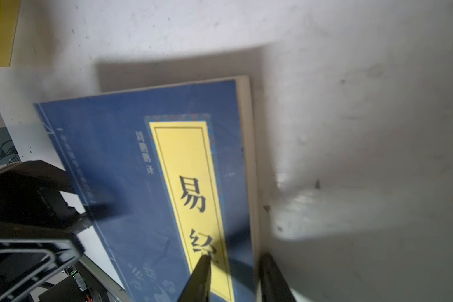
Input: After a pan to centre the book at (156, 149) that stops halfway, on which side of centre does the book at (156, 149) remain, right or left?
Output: Left.
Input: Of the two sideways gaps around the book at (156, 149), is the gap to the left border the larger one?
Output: No.
